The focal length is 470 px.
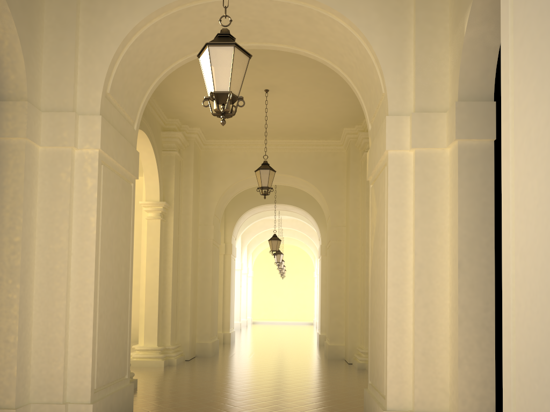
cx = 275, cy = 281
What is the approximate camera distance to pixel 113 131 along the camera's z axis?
20.5ft

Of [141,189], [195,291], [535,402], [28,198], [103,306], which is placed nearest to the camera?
[535,402]

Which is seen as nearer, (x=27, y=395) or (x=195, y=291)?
(x=27, y=395)

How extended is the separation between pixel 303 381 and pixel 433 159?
5.90 m

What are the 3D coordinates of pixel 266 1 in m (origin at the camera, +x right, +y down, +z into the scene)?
(-0.12, -3.65, 6.14)

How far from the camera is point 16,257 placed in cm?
546

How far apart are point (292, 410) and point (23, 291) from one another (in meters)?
4.20

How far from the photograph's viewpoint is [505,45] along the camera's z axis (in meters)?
2.59

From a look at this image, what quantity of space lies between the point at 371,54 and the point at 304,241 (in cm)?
2572

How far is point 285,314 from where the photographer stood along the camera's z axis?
4079 cm

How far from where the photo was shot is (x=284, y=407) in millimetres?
7537

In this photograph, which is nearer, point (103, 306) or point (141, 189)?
point (103, 306)

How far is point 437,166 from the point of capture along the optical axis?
5633 millimetres

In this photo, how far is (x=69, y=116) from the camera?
5.78 meters

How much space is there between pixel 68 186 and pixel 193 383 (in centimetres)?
509

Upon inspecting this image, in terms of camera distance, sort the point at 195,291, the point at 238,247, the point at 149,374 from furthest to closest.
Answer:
the point at 238,247
the point at 195,291
the point at 149,374

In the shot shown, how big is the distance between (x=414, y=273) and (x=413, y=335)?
738 millimetres

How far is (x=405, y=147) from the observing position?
5721 millimetres

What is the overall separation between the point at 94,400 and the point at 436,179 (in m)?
5.00

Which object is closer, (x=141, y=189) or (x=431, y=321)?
(x=431, y=321)

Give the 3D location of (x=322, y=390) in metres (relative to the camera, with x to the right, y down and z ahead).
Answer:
(0.92, 2.12, 9.10)

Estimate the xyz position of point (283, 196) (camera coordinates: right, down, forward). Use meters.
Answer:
(0.36, -3.39, 18.90)

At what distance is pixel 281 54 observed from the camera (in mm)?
9303
